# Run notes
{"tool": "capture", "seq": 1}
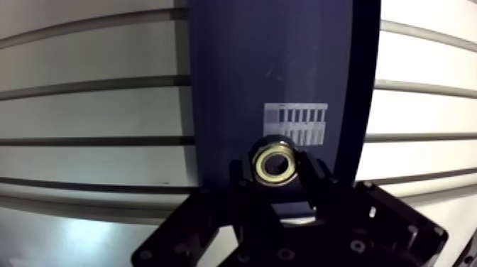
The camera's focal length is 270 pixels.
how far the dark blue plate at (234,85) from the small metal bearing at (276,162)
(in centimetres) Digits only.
6.2
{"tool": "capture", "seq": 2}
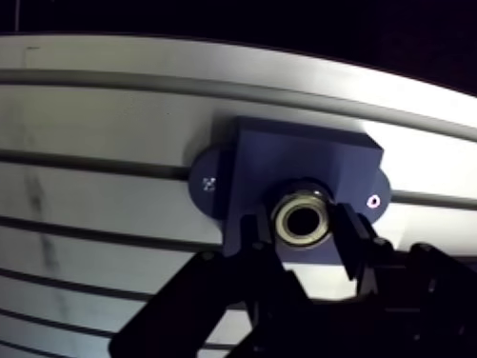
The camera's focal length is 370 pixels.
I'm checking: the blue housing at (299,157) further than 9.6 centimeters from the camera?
yes
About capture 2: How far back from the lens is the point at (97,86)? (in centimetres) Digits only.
18.3
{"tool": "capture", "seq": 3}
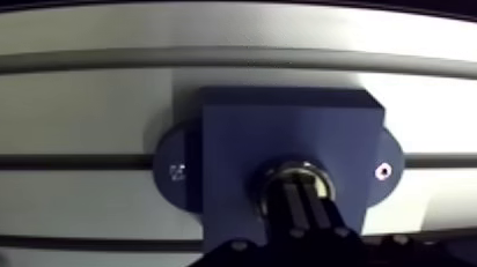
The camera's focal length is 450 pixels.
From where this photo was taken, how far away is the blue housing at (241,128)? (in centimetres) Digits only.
17.5
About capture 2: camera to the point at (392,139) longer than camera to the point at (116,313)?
no
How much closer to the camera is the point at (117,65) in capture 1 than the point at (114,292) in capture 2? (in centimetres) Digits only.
5.7
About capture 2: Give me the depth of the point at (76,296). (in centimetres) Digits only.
24.4
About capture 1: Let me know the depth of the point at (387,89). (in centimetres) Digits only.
20.4
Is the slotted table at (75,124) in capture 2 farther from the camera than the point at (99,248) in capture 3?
no
